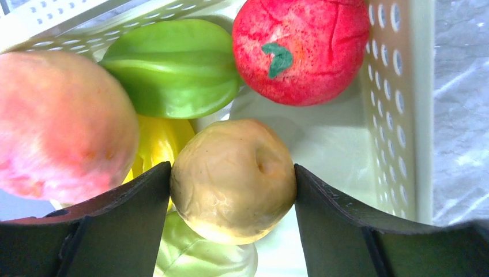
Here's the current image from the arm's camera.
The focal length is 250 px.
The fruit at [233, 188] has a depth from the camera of 11 cm.
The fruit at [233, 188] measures 6 cm across.
